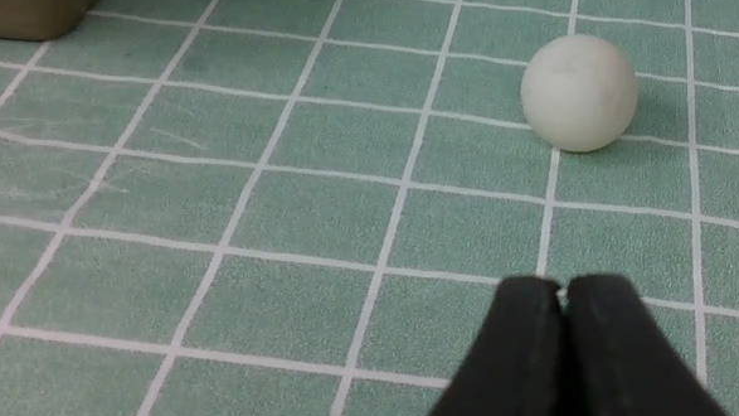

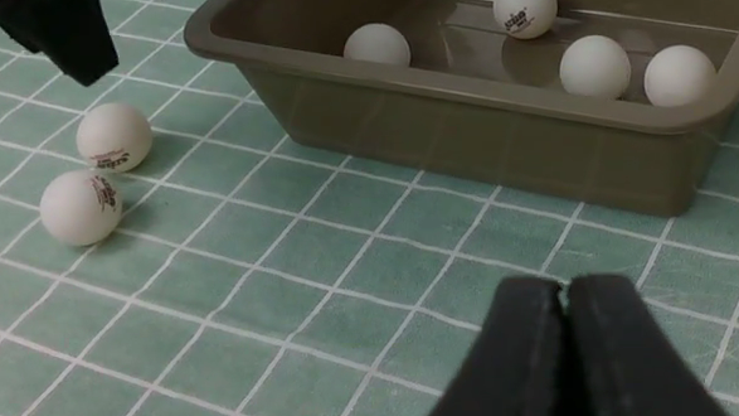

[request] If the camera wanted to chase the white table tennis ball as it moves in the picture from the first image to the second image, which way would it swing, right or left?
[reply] left
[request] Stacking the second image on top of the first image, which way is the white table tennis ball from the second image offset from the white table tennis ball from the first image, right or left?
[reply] left
